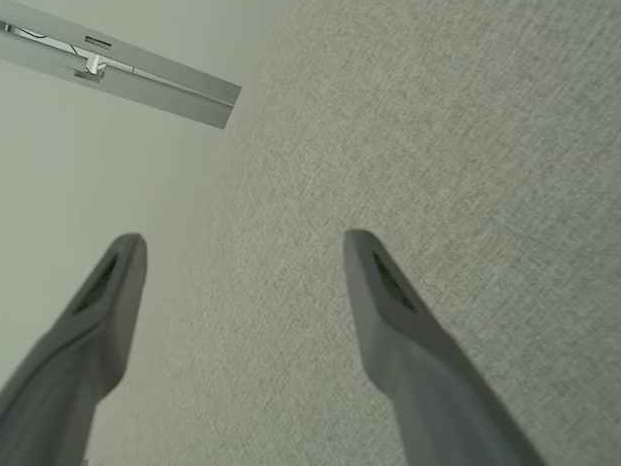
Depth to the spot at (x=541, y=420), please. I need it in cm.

Its depth is about 14.6 cm.

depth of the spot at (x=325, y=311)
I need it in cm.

22.6 cm, roughly.

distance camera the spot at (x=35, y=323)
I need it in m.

0.870 m from the camera.

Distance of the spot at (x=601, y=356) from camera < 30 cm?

yes

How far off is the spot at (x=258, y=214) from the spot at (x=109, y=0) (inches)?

The distance is about 18.5 in.

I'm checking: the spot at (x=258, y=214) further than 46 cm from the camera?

no

